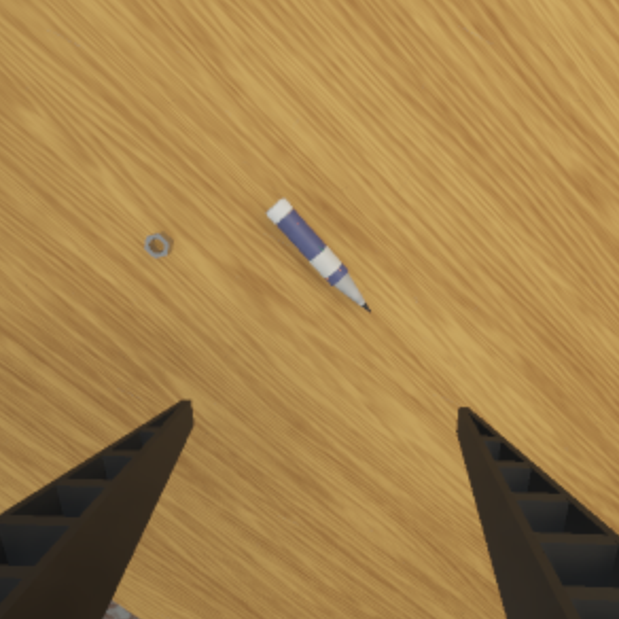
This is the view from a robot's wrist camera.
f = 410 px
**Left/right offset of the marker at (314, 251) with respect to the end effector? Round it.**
left: 2 cm

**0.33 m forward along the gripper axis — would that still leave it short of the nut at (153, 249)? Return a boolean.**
false

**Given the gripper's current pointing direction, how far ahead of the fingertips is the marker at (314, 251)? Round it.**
approx. 15 cm

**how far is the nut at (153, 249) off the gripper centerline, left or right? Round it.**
left: 13 cm

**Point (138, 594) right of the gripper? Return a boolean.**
false

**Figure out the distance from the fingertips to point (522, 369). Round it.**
approx. 23 cm

